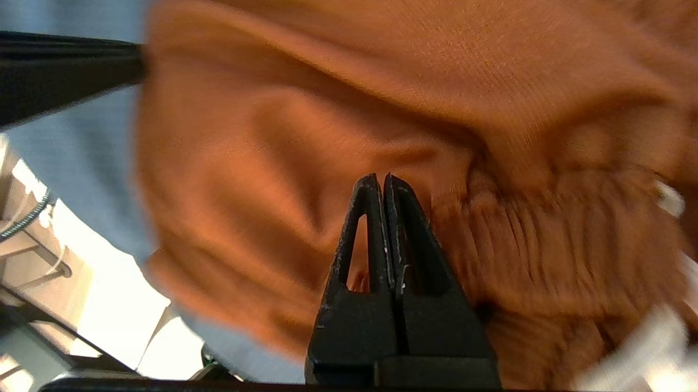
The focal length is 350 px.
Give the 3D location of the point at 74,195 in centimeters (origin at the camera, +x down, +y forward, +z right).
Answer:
(-0.1, 24.2, -19.1)

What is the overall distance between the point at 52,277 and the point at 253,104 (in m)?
1.590

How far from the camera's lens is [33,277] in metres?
1.290

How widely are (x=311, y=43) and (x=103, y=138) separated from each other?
16.4cm

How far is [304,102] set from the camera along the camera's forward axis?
13.7 centimetres

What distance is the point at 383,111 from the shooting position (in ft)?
0.420

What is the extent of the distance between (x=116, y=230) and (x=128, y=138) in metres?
0.069

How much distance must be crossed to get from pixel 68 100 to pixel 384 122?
0.440ft

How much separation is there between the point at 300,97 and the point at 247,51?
0.112 ft

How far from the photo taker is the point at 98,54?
0.506 ft

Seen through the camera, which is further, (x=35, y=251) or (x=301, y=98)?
(x=35, y=251)

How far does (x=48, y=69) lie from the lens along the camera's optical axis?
0.444 ft

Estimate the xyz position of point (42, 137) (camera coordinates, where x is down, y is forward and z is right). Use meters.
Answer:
(-0.040, 0.234, -0.206)

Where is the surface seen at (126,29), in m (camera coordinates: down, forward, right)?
(-0.093, 0.194, -0.125)

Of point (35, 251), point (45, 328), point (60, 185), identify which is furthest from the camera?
point (35, 251)

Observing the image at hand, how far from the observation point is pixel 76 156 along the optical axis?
0.229 m

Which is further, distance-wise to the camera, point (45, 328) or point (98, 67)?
point (45, 328)

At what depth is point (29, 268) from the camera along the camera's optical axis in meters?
1.287

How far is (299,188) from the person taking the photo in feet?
0.459

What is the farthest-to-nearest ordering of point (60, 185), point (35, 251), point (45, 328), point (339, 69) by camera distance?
point (35, 251) → point (45, 328) → point (60, 185) → point (339, 69)

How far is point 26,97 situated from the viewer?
0.136 m

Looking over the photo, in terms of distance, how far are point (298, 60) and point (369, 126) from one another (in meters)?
0.042

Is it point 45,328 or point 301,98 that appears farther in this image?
point 45,328
